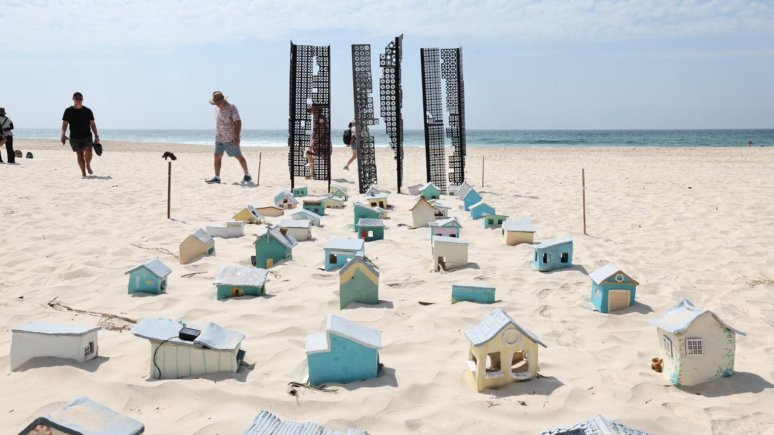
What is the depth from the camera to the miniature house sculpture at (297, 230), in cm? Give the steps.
Edge pixels: (279, 225), (311, 225)
True size across the view ≈ 36.2 cm
Size in pixels = 311 - 279 = 32 px
Focal length ≈ 530 px
Distance from the camera = focal length · true size / size in pixels = 530 · 36.2 / 32 = 599.6 cm
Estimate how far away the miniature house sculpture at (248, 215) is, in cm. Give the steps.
Edge pixels: (234, 214), (263, 221)
True size across the view ≈ 38.1 cm
Size in pixels = √((263 - 234)² + (221 - 214)²) = 30 px
Distance from the camera = focal length · true size / size in pixels = 530 · 38.1 / 30 = 673.1 cm
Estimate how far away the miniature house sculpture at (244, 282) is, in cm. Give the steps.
Edge pixels: (214, 283), (267, 278)
True size across the view ≈ 39.3 cm
Size in pixels = √((267 - 214)² + (283 - 278)²) = 53 px
Distance from the camera = focal length · true size / size in pixels = 530 · 39.3 / 53 = 393.0 cm
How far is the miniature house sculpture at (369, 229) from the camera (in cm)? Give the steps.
Edge pixels: (356, 229), (384, 229)
True size across the view ≈ 31.2 cm
Size in pixels = 384 - 356 = 28 px
Distance from the camera = focal length · true size / size in pixels = 530 · 31.2 / 28 = 590.6 cm
